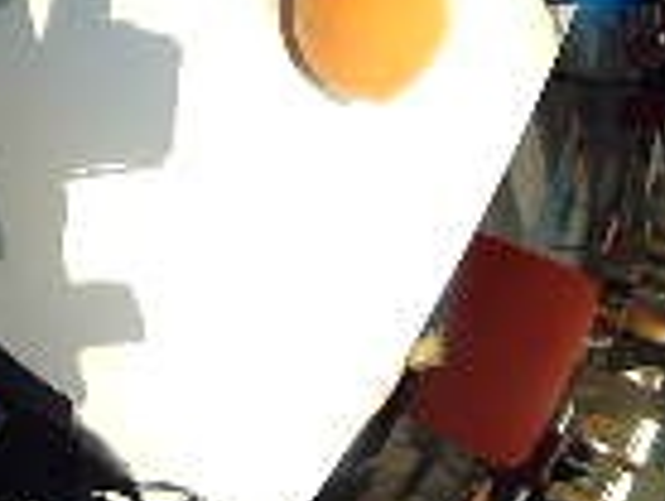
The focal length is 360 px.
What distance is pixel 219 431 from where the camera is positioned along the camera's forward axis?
15.6 cm

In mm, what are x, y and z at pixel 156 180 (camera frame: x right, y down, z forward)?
(-56, -21, 108)

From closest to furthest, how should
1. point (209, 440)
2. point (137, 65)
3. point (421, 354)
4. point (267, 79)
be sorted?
point (137, 65) < point (267, 79) < point (209, 440) < point (421, 354)

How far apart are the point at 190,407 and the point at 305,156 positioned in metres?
0.113

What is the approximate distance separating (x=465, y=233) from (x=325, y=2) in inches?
6.75

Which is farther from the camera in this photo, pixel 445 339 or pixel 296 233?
pixel 445 339

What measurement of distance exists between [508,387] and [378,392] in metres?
0.456

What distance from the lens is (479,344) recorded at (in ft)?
1.975

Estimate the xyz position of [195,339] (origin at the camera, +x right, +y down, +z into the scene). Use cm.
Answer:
(-5.2, 3.5, 13.5)

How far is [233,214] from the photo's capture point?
0.422 feet

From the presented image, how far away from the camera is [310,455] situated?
0.662ft

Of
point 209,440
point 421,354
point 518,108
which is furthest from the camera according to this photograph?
point 421,354

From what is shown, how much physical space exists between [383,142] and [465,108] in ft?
0.228

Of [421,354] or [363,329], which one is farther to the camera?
[421,354]

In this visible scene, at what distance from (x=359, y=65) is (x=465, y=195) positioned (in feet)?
0.421

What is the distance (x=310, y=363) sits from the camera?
17.8 cm

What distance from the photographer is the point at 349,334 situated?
18.9 centimetres

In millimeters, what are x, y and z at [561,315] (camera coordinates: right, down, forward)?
(381, 120, 544)

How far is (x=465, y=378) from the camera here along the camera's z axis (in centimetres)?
60.0

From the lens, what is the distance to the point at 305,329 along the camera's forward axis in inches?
6.66

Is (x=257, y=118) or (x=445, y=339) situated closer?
(x=257, y=118)

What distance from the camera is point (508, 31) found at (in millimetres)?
196

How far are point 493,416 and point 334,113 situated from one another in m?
0.602
